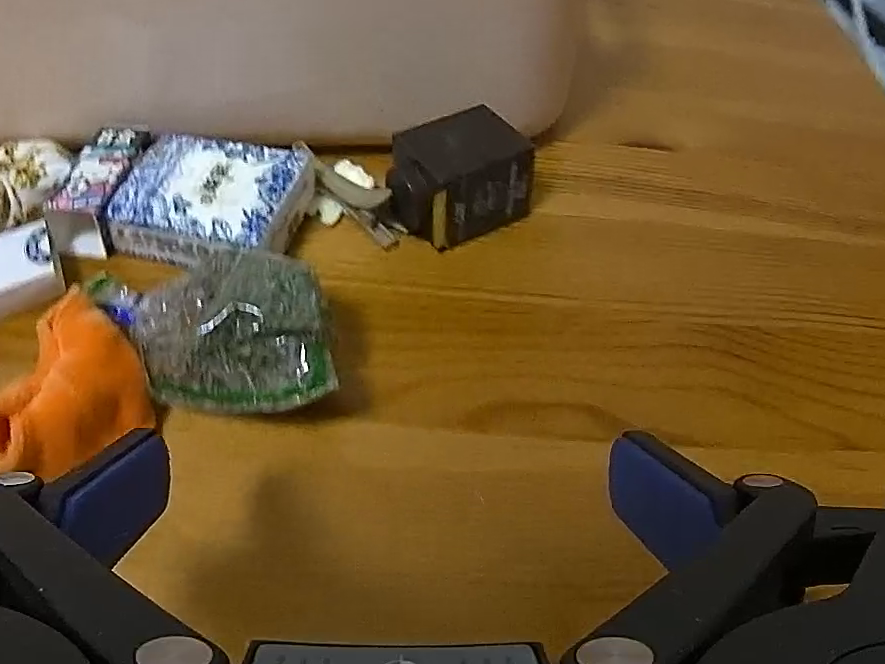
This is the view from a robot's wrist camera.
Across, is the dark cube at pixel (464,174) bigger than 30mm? Yes.
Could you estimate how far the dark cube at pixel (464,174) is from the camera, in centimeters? 24.2
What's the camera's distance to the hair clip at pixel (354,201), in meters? 0.262
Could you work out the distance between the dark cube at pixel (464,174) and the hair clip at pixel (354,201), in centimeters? 4.3
